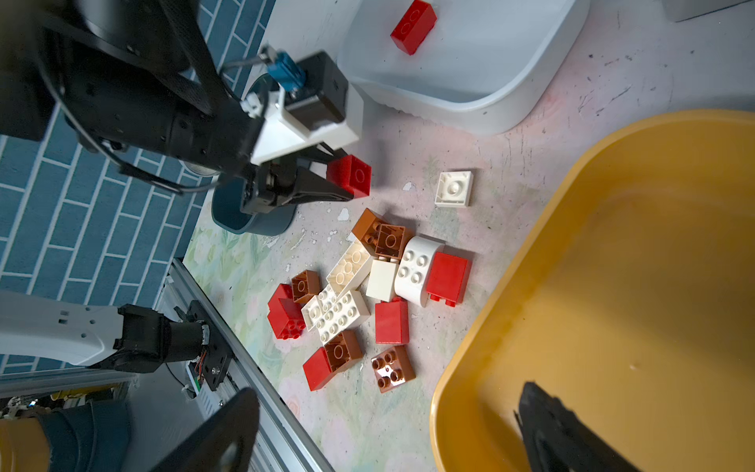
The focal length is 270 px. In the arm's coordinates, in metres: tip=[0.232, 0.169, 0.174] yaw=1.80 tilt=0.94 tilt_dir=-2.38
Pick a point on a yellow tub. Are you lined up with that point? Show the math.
Yellow tub: pixel (617, 317)
Where the gripper would land, going straight down: (484, 363)
Gap right in the picture ≈ 0.087 m
Gap up in the picture ≈ 0.030 m
Picture right, in the arm's axes = (cos(yaw), sin(yaw)) = (cos(1.80), sin(1.80)) = (-0.227, 0.974)
Picture up, in the arm's axes = (-sin(yaw), cos(yaw)) = (-0.974, -0.227)
Move = gap right * picture right + gap up * picture up = 0.087 * (-0.227, 0.974) + 0.030 * (-0.974, -0.227) = (-0.049, 0.078) m
Target = tip + move = (0.232, 0.169) + (-0.049, 0.078) = (0.183, 0.247) m
Length of the move = sqrt((-0.049)^2 + 0.078^2) = 0.092 m
Lined up (within 0.02 m)? 0.092 >= 0.02, so no
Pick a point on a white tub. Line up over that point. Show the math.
White tub: pixel (476, 77)
Where the gripper would land, going straight down: (484, 363)
Gap right in the picture ≈ 0.017 m, after correcting for the viewing angle (in raw pixels, the point is left of the landing spot)
Gap up in the picture ≈ 0.264 m
Picture right, in the arm's axes = (cos(yaw), sin(yaw)) = (cos(1.80), sin(1.80)) = (-0.227, 0.974)
Picture up, in the arm's axes = (-sin(yaw), cos(yaw)) = (-0.974, -0.227)
Move = gap right * picture right + gap up * picture up = 0.017 * (-0.227, 0.974) + 0.264 * (-0.974, -0.227) = (-0.261, -0.043) m
Target = tip + move = (0.232, 0.169) + (-0.261, -0.043) = (-0.029, 0.126) m
Length of the move = sqrt((-0.261)^2 + (-0.043)^2) = 0.265 m
Lined up already (within 0.02 m)? 0.265 >= 0.02, so no
